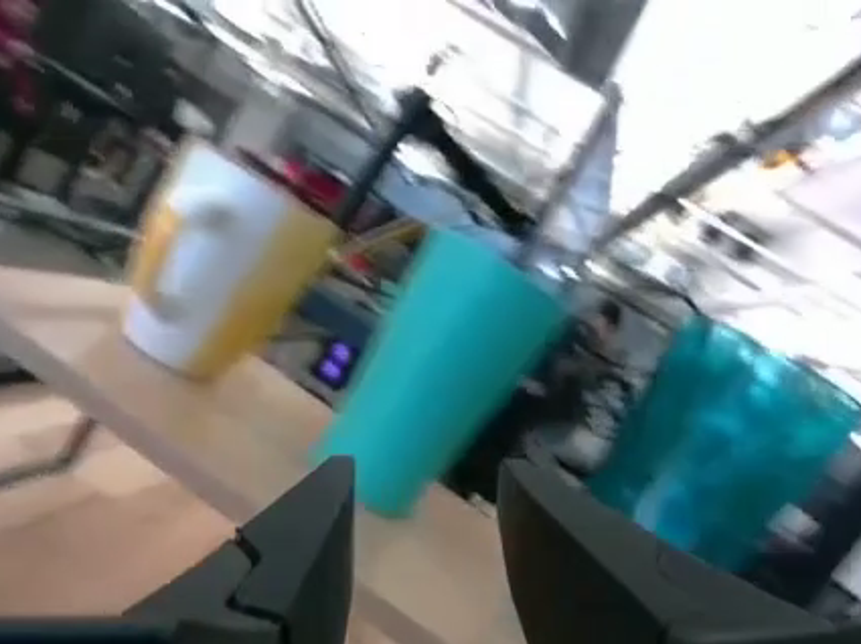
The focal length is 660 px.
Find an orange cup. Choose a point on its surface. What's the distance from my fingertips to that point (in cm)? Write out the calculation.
Where the fingertips would meet: at (431, 485), depth: about 11.0 cm
Orange cup: at (213, 256), depth: about 30.3 cm
Ahead = object depth - fingertip depth = 30.3 - 11.0 = 19.3 cm
Right of the fingertips: about -8.2 cm
Down from the fingertips: about -7.2 cm
Straight-line distance = sqrt(ahead^2 + right^2 + down^2) = sqrt(19.3^2 + (-8.2)^2 + (-7.2)^2) = 22.2 cm
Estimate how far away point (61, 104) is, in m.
3.250
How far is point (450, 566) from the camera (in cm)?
31.4
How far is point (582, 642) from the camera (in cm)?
7.4
